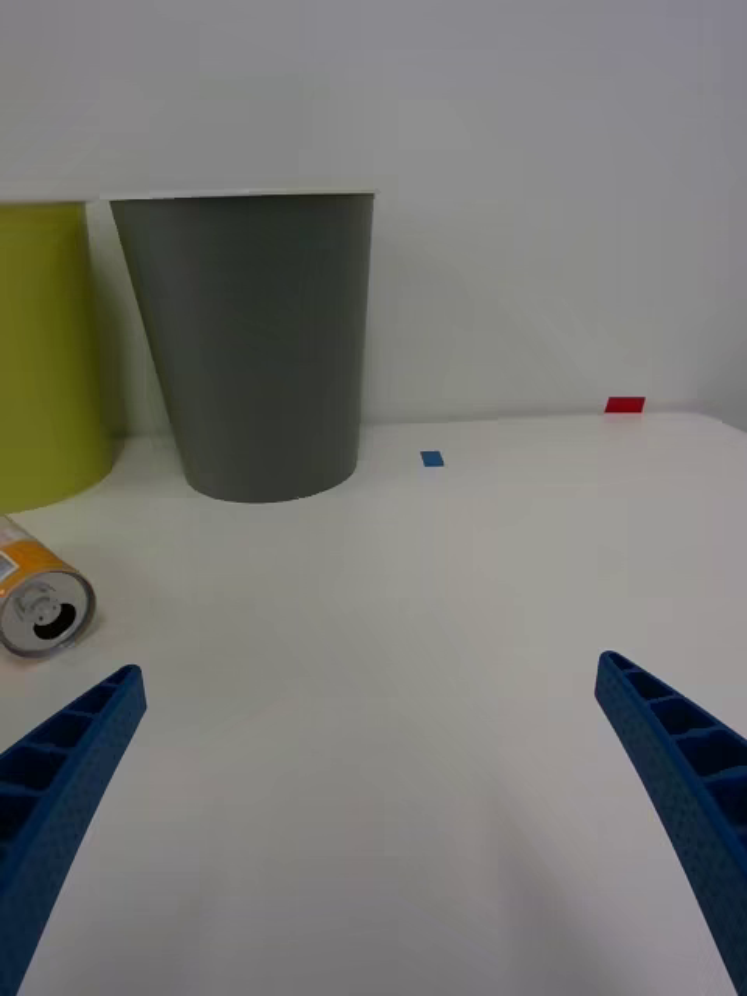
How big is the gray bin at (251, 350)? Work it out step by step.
Actual size ≈ 22.9 cm
Opposite edges: (241, 196), (251, 504)
Size in pixels = √((251 - 241)² + (504 - 196)²) = 308 px
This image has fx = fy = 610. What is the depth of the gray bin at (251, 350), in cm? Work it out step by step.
Depth = focal length × actual size / size in pixels = 610 × 22.9 / 308 = 45.4 cm
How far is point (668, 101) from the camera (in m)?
0.542
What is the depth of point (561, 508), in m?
0.485
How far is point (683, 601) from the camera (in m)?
0.369
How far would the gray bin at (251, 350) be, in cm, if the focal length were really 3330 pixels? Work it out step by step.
Depth = focal length × actual size / size in pixels = 3330 × 22.9 / 308 = 247.6 cm
